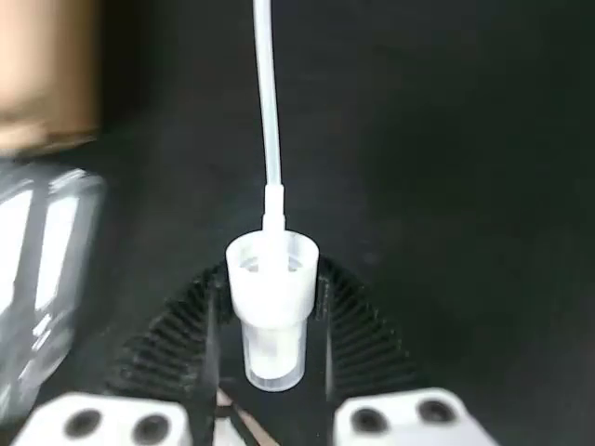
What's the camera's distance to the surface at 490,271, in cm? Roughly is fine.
Approximately 22 centimeters.
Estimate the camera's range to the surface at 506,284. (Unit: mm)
Around 226 millimeters.
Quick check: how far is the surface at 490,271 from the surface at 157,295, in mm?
It's about 174 millimeters.
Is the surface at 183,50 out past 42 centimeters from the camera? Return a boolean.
false
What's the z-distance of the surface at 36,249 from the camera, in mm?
It's 208 millimeters away.
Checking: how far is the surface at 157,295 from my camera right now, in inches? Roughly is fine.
Estimated at 9 inches.
